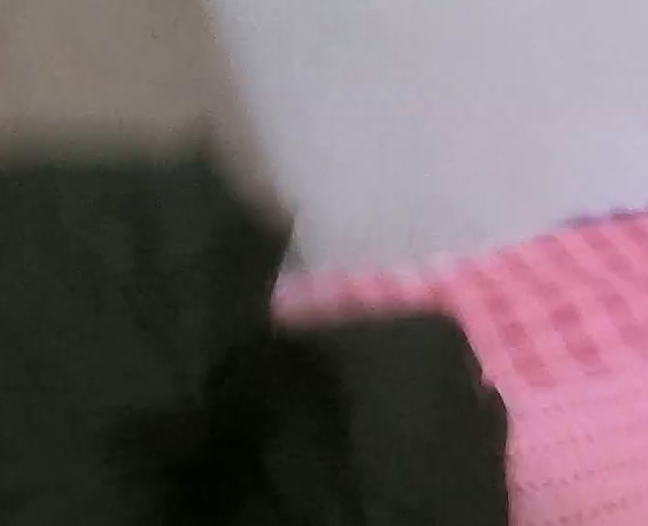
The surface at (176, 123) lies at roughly 46.0 cm from the camera.
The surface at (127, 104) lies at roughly 45.2 cm from the camera.
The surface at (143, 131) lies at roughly 46.0 cm from the camera.
